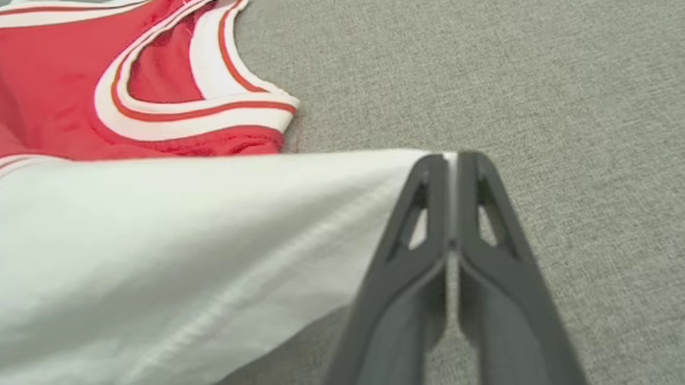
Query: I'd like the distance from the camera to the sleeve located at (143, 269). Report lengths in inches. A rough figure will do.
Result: Around 5 in
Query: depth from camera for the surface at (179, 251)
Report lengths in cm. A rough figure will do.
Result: Around 13 cm
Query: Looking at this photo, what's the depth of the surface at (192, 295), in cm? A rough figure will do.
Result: Around 14 cm
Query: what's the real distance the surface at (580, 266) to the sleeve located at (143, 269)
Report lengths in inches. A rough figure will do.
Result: Around 4 in
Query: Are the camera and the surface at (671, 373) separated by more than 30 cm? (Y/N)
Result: N
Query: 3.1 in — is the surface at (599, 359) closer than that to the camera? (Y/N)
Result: N
